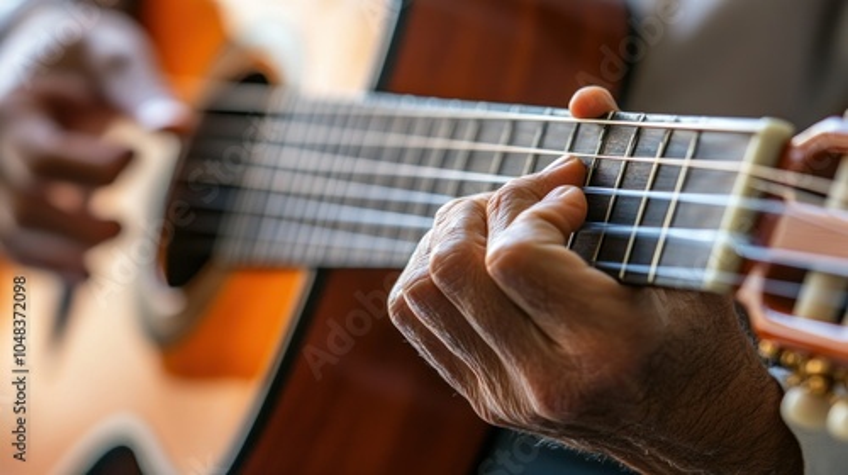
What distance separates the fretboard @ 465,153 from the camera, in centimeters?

Around 79.2 cm.

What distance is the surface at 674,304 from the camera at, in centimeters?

I'd estimate 66.3 cm.

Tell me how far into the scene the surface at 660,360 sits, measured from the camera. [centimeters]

About 65.8 cm from the camera.

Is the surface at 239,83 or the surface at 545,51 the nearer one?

I'd say the surface at 545,51.

